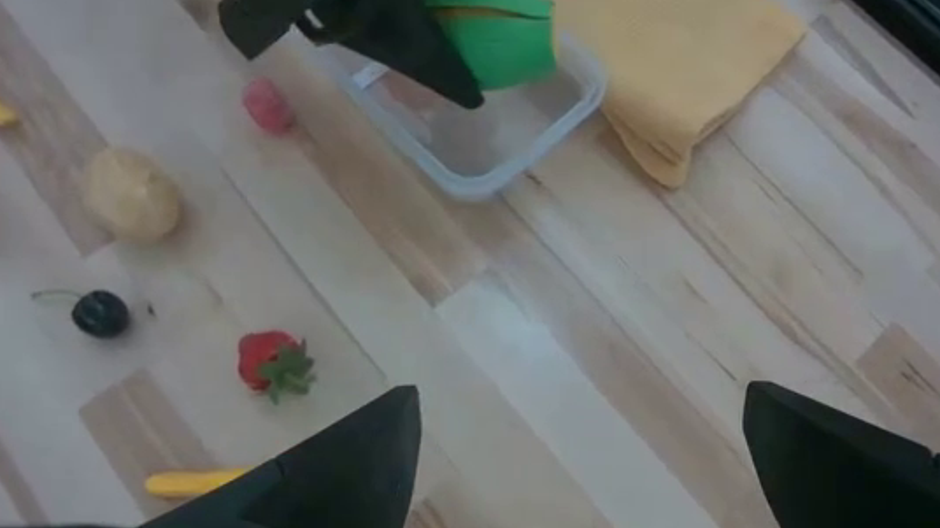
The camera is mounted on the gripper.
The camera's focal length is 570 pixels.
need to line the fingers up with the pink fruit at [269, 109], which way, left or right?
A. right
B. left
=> B.
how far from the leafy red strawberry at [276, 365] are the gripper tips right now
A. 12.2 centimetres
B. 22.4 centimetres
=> B.
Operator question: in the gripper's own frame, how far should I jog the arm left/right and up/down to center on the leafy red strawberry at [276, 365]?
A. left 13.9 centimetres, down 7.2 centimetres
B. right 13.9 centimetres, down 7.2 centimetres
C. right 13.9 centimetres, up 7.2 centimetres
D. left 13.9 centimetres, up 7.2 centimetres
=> A.
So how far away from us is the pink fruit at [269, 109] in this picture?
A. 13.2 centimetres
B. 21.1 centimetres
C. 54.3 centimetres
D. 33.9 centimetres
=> D.
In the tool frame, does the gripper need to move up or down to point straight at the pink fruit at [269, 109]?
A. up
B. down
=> A.
